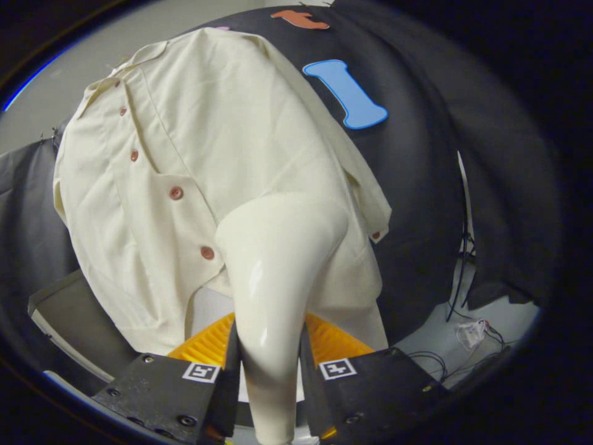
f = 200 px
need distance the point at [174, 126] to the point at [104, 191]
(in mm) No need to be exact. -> 137 millimeters
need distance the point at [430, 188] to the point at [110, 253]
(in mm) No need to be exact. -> 712 millimeters
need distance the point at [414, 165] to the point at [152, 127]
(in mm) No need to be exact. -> 579 millimeters
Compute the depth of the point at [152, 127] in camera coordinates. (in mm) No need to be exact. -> 151 millimeters
